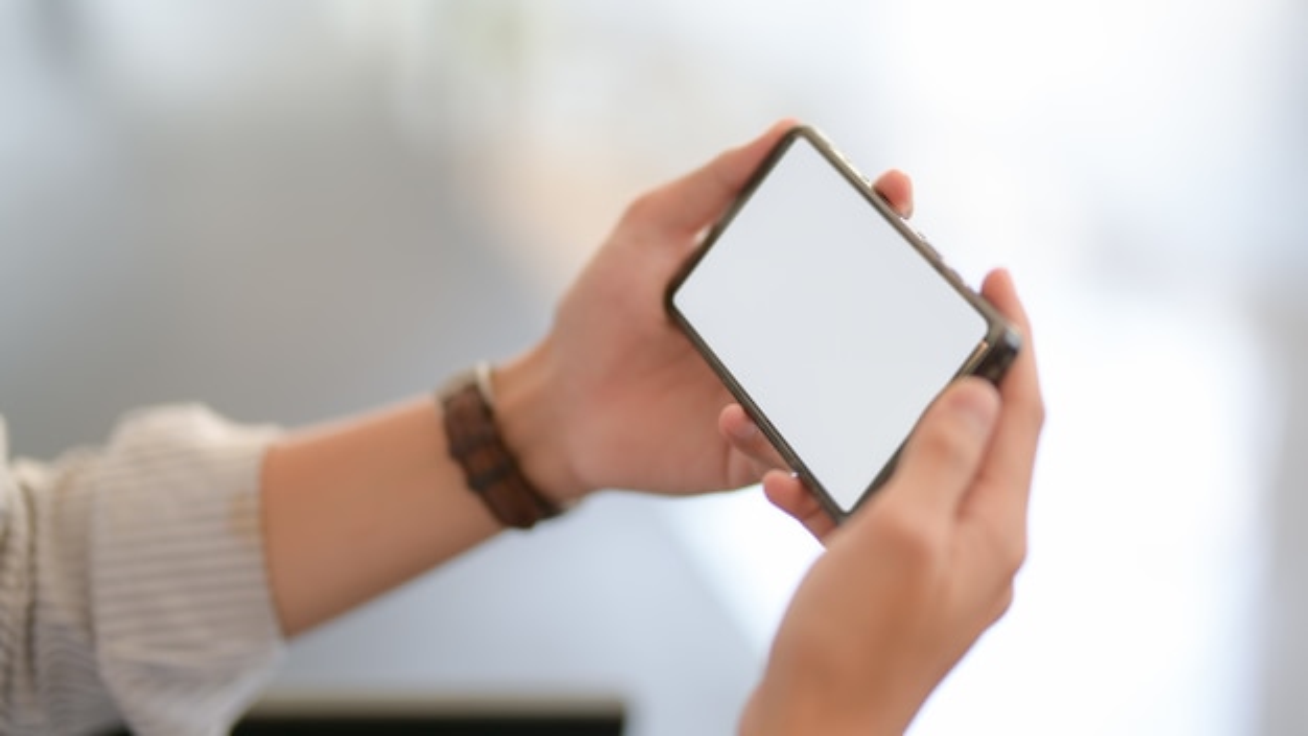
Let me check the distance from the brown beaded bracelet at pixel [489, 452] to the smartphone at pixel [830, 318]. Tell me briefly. I get 6.3 inches.
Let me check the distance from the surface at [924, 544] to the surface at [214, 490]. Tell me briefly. I get 12.4 inches.
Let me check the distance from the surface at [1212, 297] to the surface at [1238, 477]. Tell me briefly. I get 3.2 inches.
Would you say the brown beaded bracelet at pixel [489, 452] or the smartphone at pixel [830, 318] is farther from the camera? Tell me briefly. The brown beaded bracelet.
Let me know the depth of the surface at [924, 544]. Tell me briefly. Close to 19.4 inches.
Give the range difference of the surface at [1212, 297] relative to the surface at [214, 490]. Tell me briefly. The gap is 5.0 inches.
